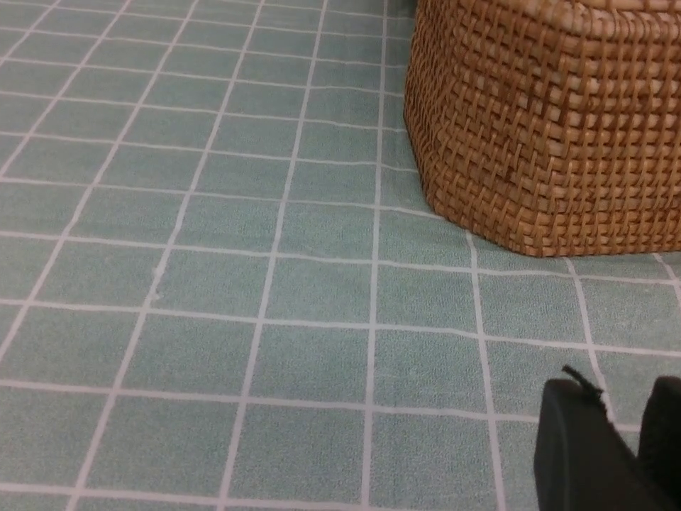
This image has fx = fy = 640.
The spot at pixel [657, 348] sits 276 mm from the camera.
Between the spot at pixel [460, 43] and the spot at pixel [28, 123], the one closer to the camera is the spot at pixel [460, 43].
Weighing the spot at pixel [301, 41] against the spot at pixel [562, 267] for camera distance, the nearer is the spot at pixel [562, 267].
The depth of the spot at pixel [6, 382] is 250 mm.
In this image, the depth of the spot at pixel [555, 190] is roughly 286 mm.
